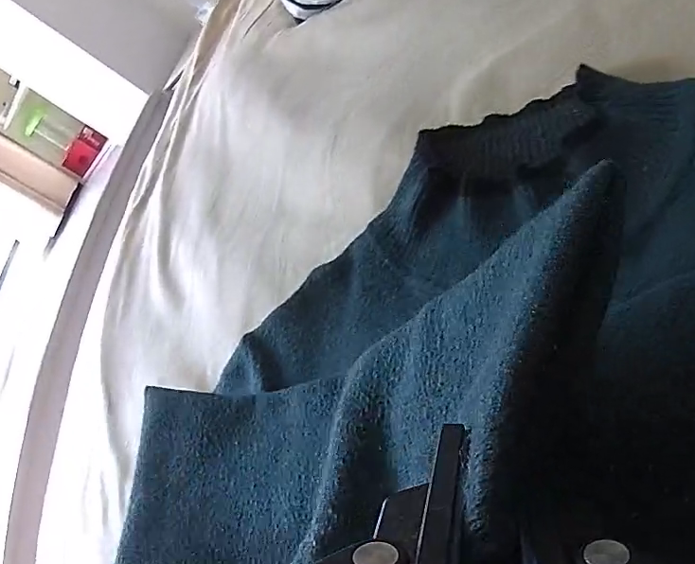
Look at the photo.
The collar at (514, 136) — depth?
a: 252 millimetres
b: 546 millimetres
a
Let me know the depth of the point at (596, 196).
a: 120 millimetres
b: 72 millimetres
a
between the point at (75, 255) and the point at (211, 461) which is further from camera
a: the point at (211, 461)
b: the point at (75, 255)
b
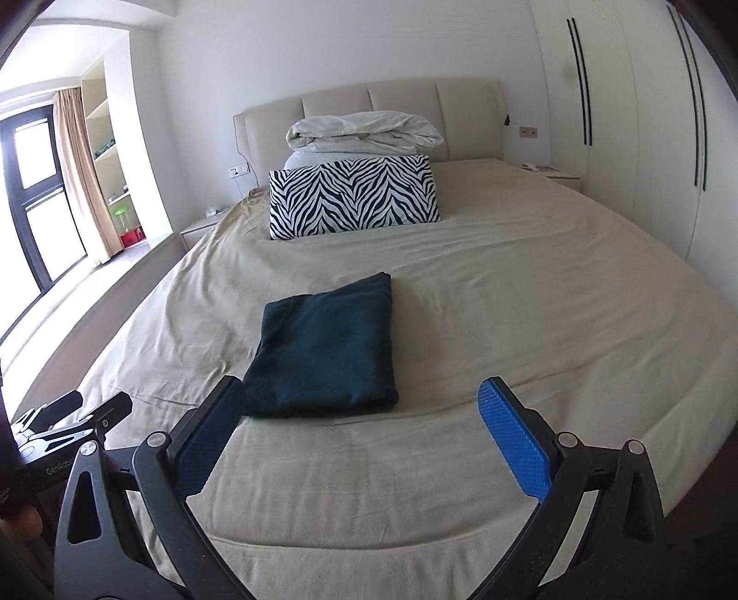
The point at (396, 297) — depth?
a: 580 millimetres
b: 290 millimetres
a
Let me know the depth of the point at (423, 299).
a: 560 millimetres
b: 918 millimetres
a
between the point at (248, 62) and the point at (518, 193) which is further from camera
a: the point at (248, 62)
b: the point at (518, 193)
a
